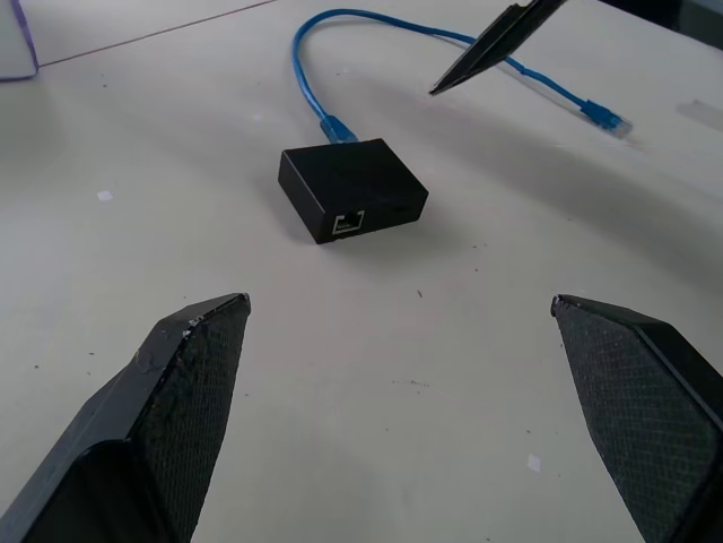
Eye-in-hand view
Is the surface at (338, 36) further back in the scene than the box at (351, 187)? Yes
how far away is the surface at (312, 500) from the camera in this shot 12.3 centimeters
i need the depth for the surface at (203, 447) 7.6 centimeters
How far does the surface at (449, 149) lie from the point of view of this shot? 27.0 centimeters
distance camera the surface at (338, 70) 29.8 centimeters
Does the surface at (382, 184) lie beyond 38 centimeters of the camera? No
